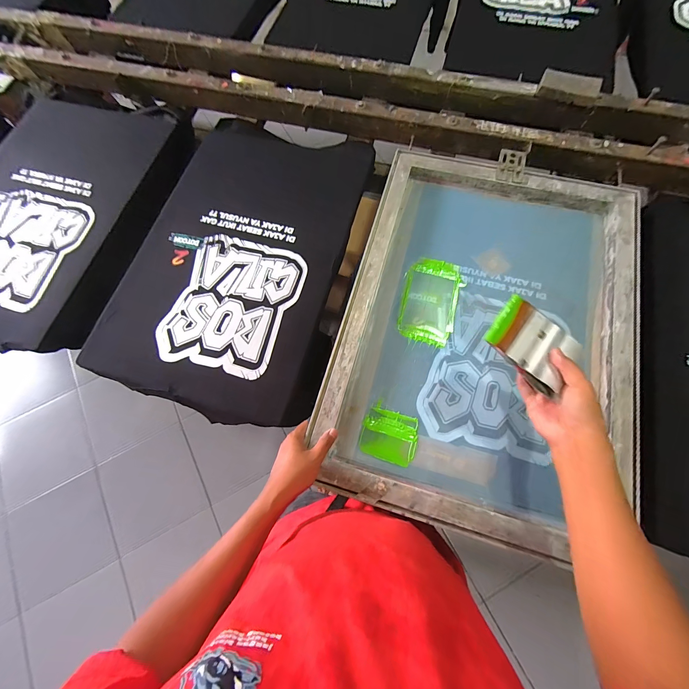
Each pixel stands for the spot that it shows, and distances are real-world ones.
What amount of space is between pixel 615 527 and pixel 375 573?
9.70 inches

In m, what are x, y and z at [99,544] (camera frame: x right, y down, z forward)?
(-1.127, 0.920, 1.436)

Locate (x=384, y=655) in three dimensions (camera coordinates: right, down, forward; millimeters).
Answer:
(28, 218, 218)

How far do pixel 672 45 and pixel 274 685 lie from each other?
1.42 metres

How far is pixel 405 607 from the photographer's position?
25.9 cm

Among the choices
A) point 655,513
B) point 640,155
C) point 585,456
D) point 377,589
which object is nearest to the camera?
point 377,589

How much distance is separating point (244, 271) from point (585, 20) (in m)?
1.08

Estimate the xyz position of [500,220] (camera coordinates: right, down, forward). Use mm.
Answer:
(320, -255, 640)

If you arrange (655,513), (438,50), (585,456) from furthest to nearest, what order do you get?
(438,50) → (655,513) → (585,456)

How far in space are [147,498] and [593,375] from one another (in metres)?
1.84

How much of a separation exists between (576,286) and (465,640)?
0.58 m

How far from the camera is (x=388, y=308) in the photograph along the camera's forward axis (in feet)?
1.89

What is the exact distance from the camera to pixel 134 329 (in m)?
0.61

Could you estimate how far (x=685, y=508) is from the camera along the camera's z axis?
455mm

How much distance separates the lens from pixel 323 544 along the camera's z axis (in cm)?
34.0

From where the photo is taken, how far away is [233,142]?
0.76 metres

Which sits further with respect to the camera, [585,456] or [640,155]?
[640,155]

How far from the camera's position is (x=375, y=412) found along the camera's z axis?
517mm

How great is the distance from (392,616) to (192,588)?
243 millimetres

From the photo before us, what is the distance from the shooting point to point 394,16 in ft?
2.84

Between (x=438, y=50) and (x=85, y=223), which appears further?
(x=438, y=50)

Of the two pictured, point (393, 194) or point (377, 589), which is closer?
point (377, 589)

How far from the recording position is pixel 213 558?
37.7 centimetres
